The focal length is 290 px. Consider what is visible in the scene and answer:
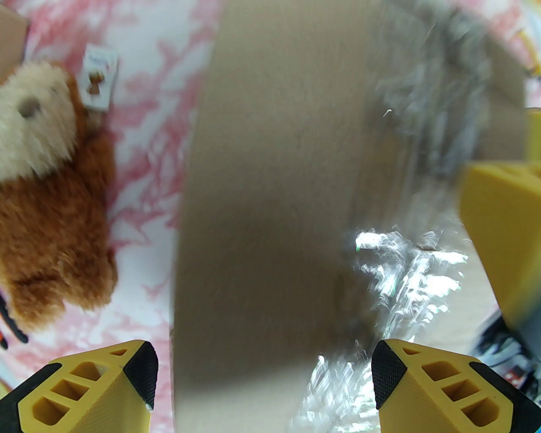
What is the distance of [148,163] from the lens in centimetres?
20.9

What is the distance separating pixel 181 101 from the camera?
202 millimetres

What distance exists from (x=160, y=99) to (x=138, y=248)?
0.123 meters

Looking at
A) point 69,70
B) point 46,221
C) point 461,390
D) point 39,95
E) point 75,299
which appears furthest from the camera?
point 69,70

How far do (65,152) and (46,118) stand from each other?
0.030 meters

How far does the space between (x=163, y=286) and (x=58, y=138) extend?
15.4 centimetres

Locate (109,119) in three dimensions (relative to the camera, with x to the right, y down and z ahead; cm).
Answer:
(-12.5, -8.0, 19.5)

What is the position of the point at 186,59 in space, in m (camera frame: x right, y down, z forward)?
(-0.062, -0.126, 0.194)

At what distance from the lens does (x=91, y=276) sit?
16.3 cm

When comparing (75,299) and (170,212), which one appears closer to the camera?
(75,299)

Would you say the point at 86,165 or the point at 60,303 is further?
the point at 86,165

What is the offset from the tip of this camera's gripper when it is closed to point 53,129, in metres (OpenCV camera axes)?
(-0.117, -0.097, 0.030)

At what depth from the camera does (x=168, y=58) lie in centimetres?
19.1

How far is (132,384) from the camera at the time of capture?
70mm

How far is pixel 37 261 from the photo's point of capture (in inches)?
5.04

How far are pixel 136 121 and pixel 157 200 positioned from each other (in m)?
0.066

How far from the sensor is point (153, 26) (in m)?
0.181

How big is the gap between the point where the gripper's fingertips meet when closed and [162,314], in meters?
0.179

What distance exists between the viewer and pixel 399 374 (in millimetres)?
71

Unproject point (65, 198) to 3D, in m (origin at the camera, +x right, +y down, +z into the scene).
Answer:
(-0.124, -0.012, 0.144)

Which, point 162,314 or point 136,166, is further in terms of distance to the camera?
point 162,314

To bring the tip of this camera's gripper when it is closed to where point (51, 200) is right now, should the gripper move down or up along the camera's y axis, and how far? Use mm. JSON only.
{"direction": "up", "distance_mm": 56}

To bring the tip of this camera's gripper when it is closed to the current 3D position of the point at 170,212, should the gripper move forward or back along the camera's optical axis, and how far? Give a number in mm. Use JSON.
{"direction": "forward", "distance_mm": 130}

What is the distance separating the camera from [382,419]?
75 millimetres

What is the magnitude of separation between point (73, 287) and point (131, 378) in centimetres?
11.4

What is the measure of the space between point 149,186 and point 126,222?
0.037 m

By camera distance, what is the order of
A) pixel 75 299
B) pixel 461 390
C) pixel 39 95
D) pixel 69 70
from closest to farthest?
pixel 461 390 < pixel 39 95 < pixel 75 299 < pixel 69 70
